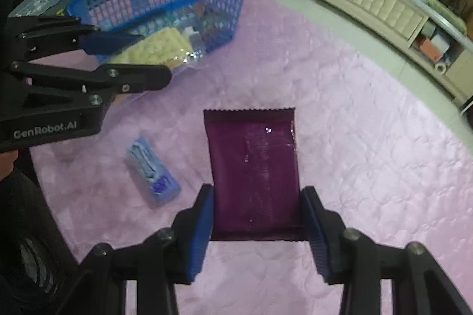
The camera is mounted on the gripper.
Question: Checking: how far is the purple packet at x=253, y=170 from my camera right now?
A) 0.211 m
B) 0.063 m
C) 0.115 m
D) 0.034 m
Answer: C) 0.115 m

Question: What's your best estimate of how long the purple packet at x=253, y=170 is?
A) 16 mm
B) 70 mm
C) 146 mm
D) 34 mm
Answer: B) 70 mm

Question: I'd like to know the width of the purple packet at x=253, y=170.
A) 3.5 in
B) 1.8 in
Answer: B) 1.8 in

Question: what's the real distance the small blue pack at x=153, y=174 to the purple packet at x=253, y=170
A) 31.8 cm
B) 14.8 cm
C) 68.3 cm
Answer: B) 14.8 cm

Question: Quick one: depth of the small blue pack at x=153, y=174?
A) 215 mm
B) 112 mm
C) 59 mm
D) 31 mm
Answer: A) 215 mm

